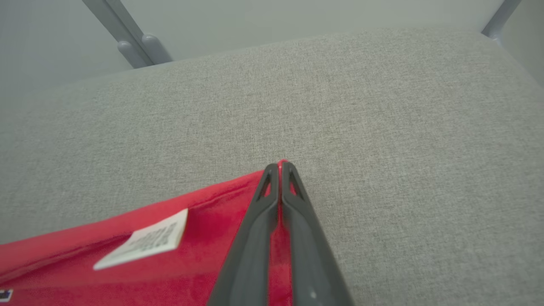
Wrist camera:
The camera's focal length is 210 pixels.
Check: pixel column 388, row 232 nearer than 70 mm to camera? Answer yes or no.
no
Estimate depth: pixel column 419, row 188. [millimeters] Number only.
148
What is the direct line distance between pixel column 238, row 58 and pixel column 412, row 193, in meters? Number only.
0.214
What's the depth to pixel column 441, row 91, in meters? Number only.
0.186
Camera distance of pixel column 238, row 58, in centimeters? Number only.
23.7
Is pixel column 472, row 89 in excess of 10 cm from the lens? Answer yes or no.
yes
